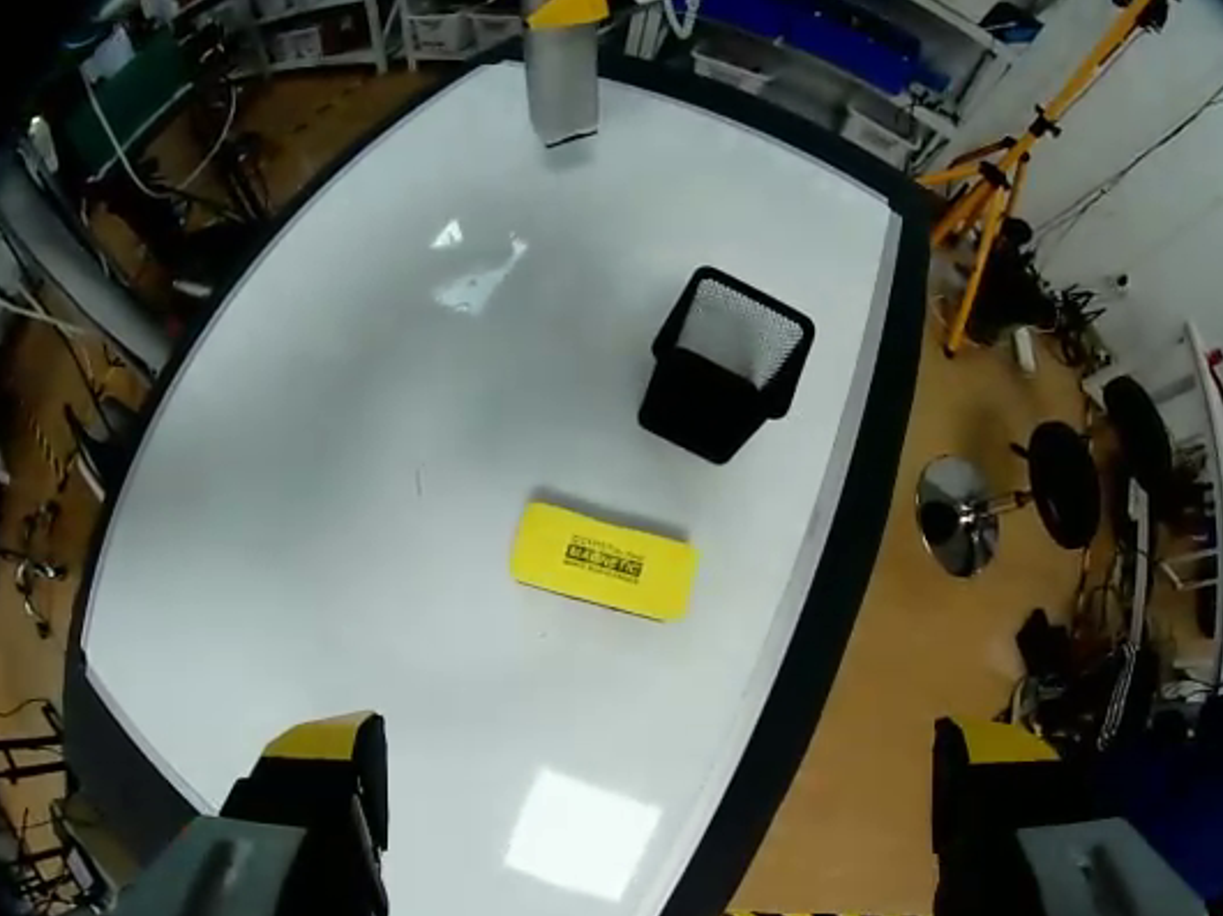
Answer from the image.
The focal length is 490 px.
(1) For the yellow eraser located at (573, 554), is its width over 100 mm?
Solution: no
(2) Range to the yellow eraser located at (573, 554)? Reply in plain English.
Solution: The range from the camera to the yellow eraser located at (573, 554) is 28.3 cm.
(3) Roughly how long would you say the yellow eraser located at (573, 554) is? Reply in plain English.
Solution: From one end to the other, the yellow eraser located at (573, 554) is roughly 10.8 cm.
